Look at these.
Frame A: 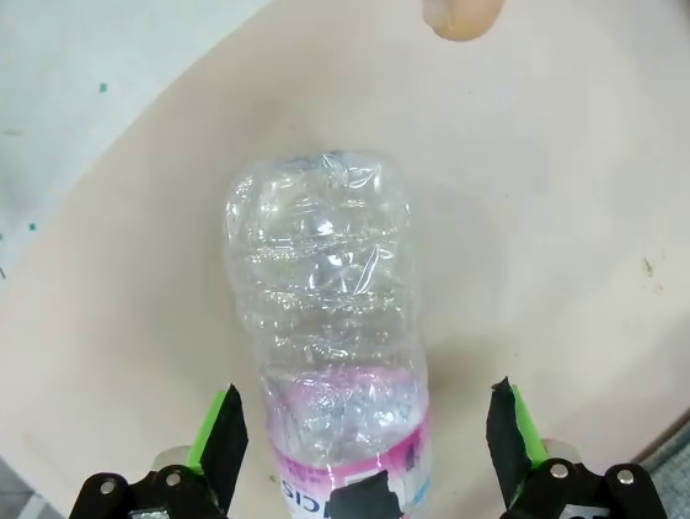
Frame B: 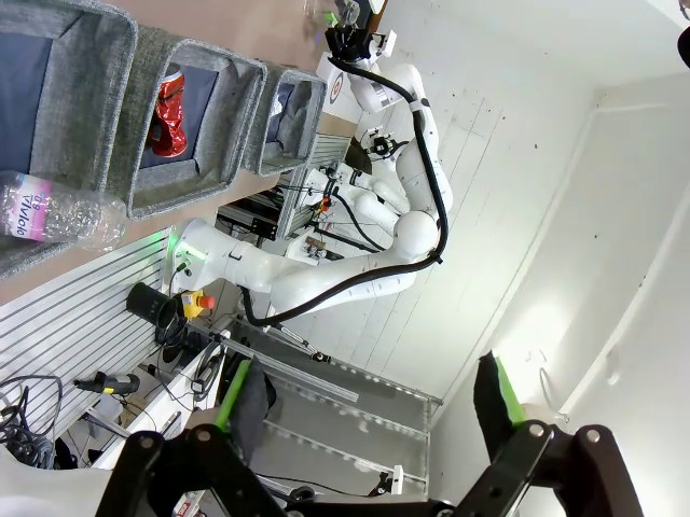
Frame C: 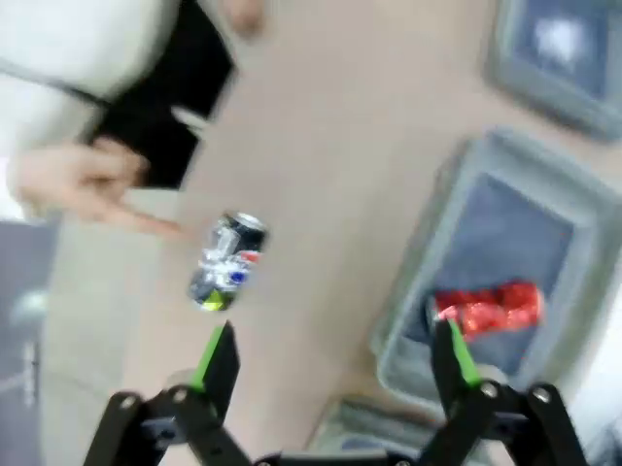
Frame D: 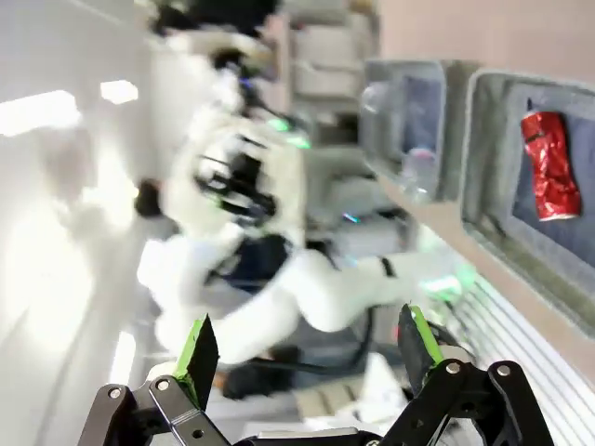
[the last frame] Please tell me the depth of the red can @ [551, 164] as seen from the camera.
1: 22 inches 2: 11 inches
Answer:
2
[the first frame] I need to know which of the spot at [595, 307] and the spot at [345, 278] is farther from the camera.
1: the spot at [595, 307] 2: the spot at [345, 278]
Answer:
1
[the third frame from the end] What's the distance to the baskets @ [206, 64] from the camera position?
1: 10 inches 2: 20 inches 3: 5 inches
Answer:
2
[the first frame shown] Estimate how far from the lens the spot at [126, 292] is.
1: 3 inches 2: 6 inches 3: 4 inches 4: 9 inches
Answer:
2
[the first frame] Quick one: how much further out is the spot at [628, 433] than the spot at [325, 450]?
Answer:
3 inches
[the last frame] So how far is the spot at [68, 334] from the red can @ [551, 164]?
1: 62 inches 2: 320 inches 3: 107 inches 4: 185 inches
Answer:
3
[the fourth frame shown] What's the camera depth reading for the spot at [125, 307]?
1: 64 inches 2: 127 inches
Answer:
2
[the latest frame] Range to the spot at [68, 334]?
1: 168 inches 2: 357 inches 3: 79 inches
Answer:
3
